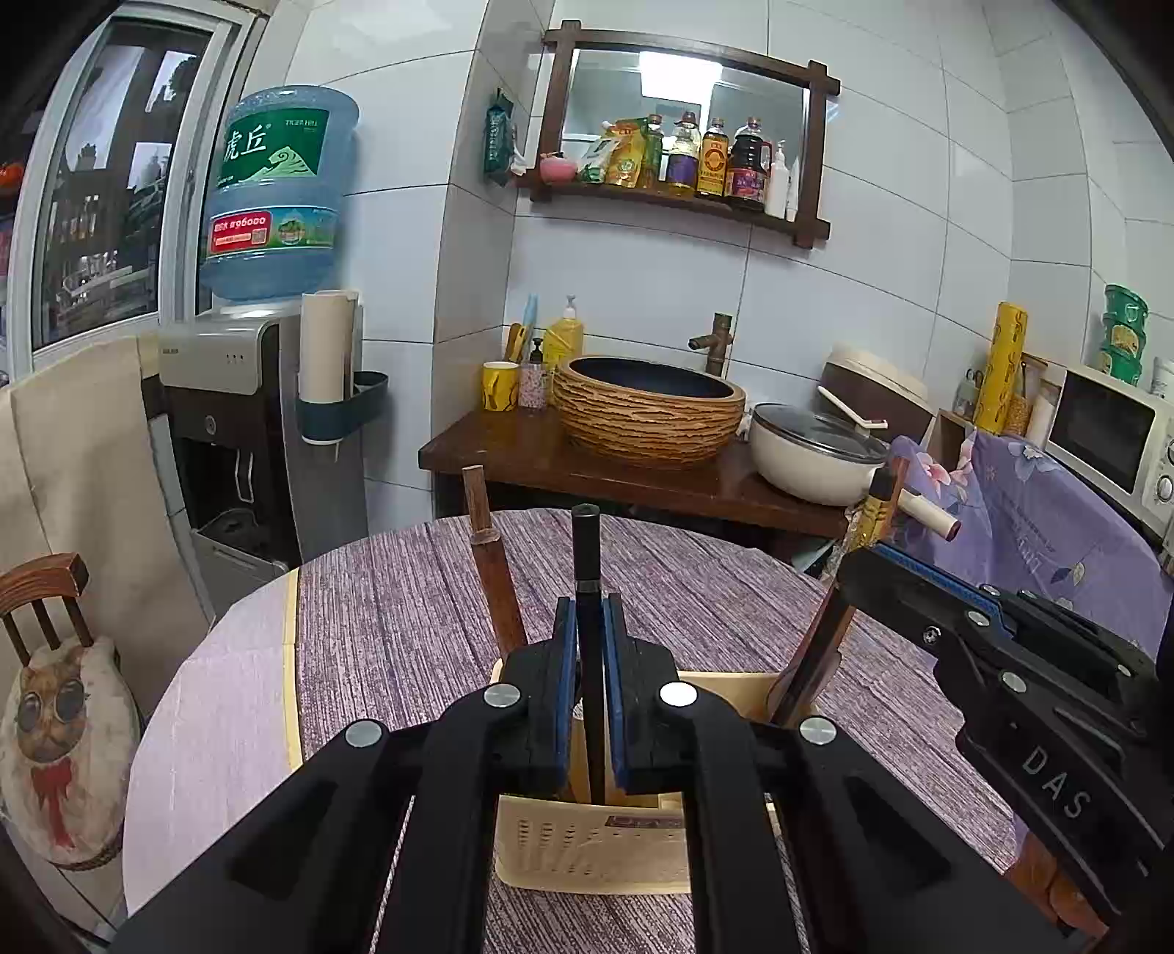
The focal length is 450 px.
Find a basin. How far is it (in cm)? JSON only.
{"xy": [642, 412], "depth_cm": 72.1}
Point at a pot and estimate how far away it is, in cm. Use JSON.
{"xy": [813, 455], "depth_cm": 68.4}
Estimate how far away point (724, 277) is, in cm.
98.3
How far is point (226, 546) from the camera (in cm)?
64.3
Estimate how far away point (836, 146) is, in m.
0.772
